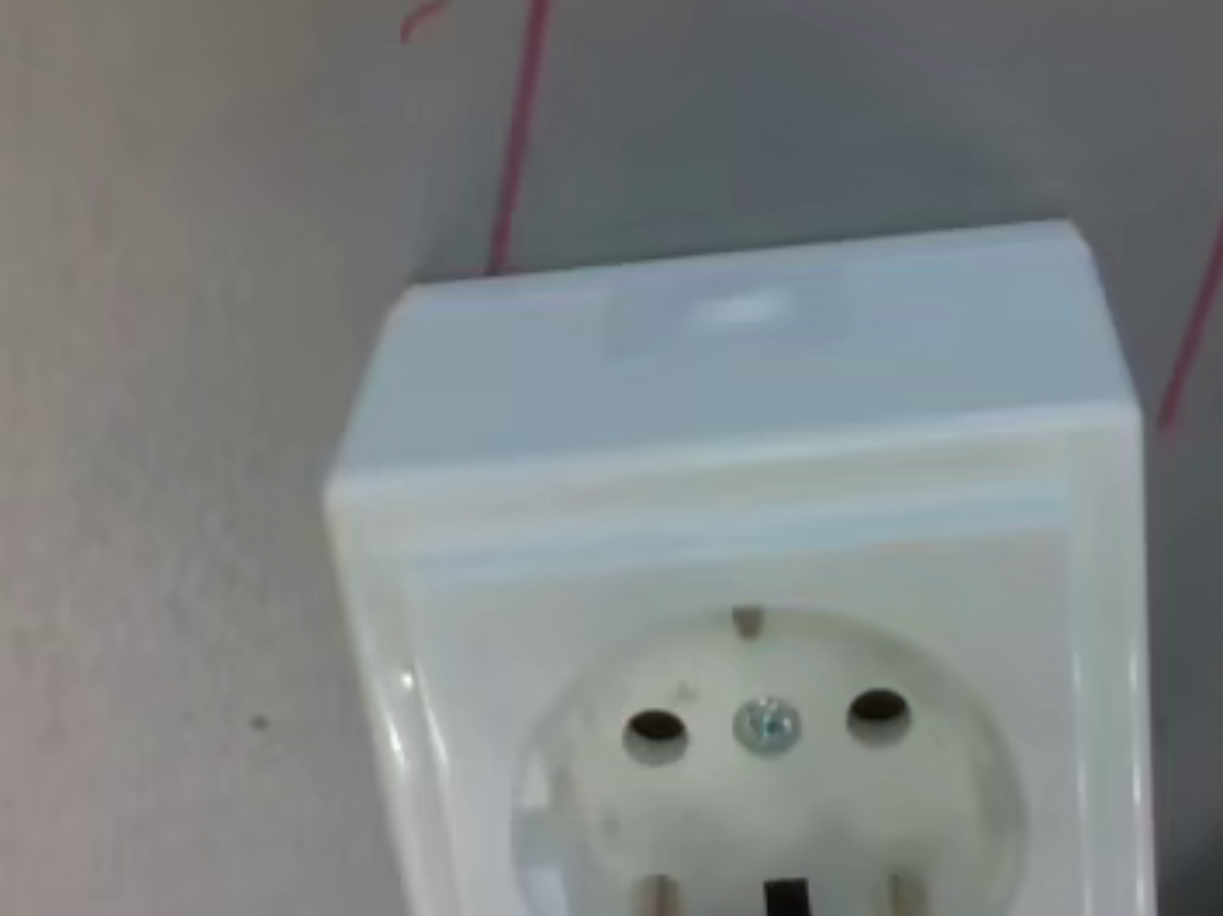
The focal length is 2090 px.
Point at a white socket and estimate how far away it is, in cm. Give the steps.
Pixel: (820, 485)
Edges: (371, 704), (1143, 647)
Span in pixels = √((1143 - 371)² + (704 - 647)²) = 774 px
True span ≈ 5.8 cm
Depth = focal length × true span / span in pixels = 2090 × 5.8 / 774 = 15.7 cm
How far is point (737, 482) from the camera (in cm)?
15.2
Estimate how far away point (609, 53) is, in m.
0.185
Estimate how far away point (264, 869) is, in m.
0.224
